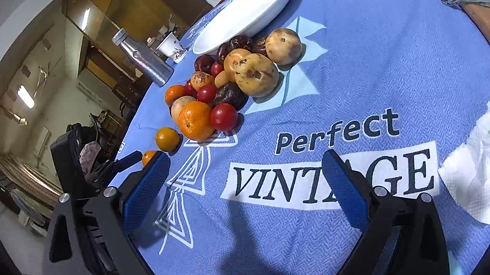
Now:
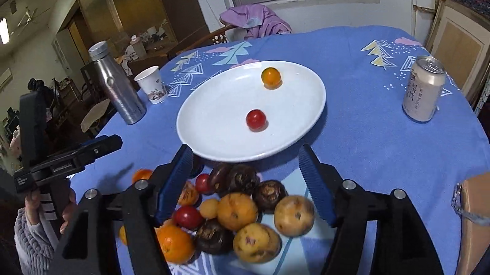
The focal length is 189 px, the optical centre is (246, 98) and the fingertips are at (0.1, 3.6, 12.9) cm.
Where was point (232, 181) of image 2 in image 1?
[232, 47]
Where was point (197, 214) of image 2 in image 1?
[213, 87]
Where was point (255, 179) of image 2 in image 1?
[250, 41]
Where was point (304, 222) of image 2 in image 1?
[289, 41]
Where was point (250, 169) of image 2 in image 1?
[244, 36]
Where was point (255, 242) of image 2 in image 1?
[246, 60]
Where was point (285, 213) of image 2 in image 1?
[271, 41]
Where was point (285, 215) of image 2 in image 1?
[271, 43]
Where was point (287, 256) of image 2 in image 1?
[290, 83]
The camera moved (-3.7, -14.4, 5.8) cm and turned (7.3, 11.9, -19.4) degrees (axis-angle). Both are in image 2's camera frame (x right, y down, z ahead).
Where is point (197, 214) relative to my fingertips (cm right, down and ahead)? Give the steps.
Match in image 1: (213, 87)
Lens distortion: too large to triangulate
Depth by eye ≈ 18.6 cm
Right of the camera ≈ -5.7 cm
Down from the camera ≈ 13.6 cm
From the fingertips = (right, down, depth) − fingertips = (-5.7, 13.6, 18.6) − (0.1, 3.6, 12.9) = (-5.8, 10.0, 5.7) cm
Between the fingers? no
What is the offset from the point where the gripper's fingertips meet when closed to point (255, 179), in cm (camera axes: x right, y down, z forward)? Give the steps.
Match in image 1: (250, 41)
Lens distortion: too large to triangulate
Depth by eye ≈ 20.5 cm
Right of the camera ≈ 1.0 cm
Down from the camera ≈ 9.4 cm
From the fingertips = (right, down, depth) − fingertips = (1.0, 9.4, 20.5) − (0.1, 3.6, 12.9) = (0.9, 5.8, 7.6) cm
Between the fingers? no
